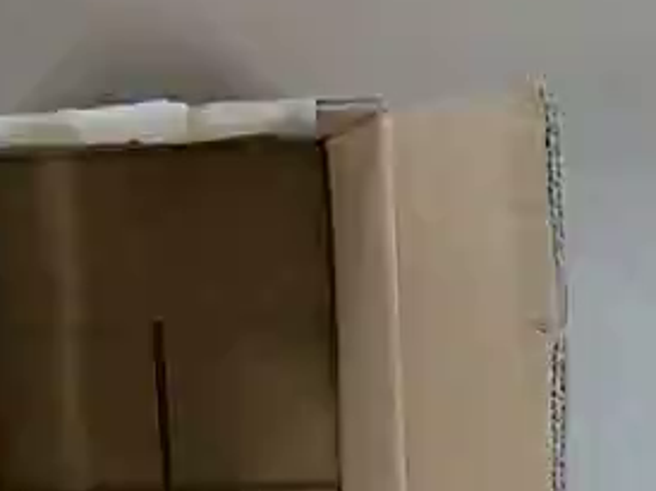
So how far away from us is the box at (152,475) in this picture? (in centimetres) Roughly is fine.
60cm

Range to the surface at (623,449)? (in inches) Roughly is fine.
25in

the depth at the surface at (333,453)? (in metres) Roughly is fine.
0.62m

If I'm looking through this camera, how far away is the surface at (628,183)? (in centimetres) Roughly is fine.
63cm

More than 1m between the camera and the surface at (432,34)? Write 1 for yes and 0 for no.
0

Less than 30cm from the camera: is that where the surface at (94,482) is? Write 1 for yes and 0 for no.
0

